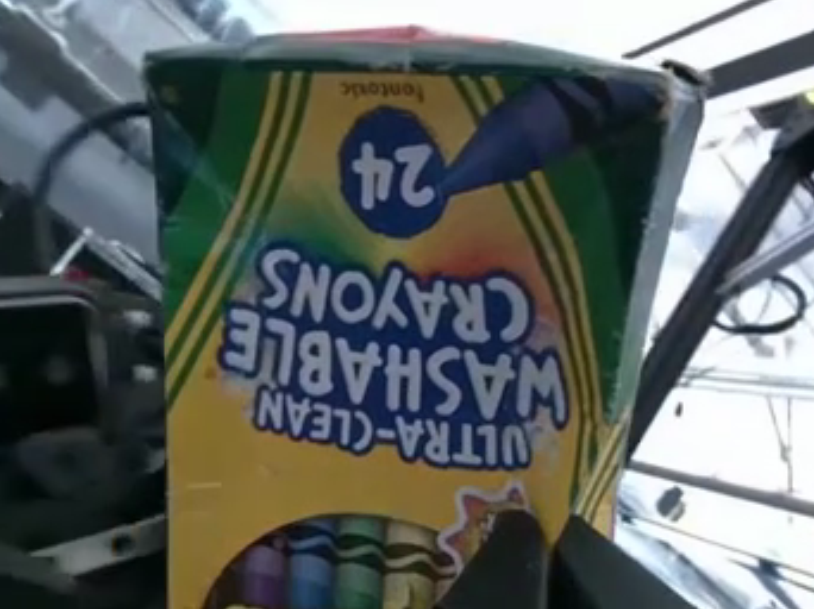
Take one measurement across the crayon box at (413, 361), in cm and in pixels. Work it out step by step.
Physical span: about 6.8 cm
Opposite edges: (167, 371), (638, 352)
Span in pixels = sqrt((638 - 167)^2 + (371 - 352)^2) = 471 px
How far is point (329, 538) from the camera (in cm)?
11.4
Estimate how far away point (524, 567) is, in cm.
8.6
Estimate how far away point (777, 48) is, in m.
1.435
